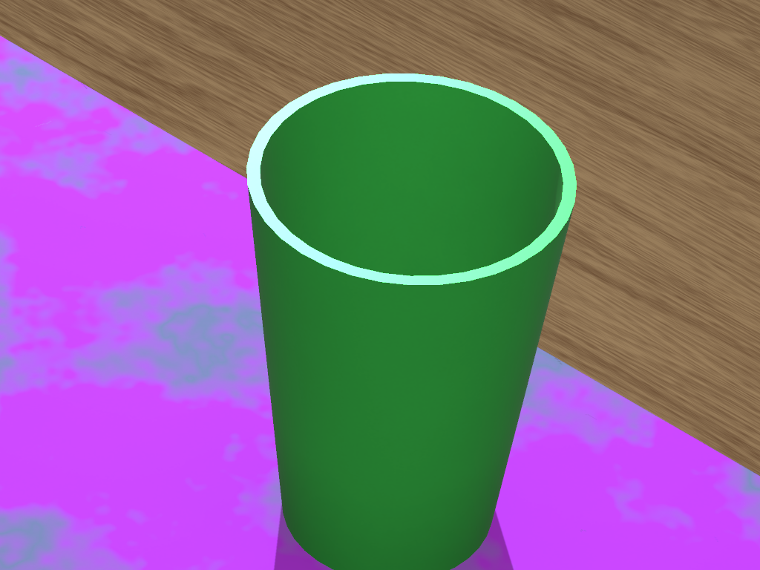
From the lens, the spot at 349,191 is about 77.7cm away.
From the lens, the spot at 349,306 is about 71.9cm away.
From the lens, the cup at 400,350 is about 72.6cm away.
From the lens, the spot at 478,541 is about 79.5cm away.
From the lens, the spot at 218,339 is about 84.9cm away.
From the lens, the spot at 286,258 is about 72.2cm away.
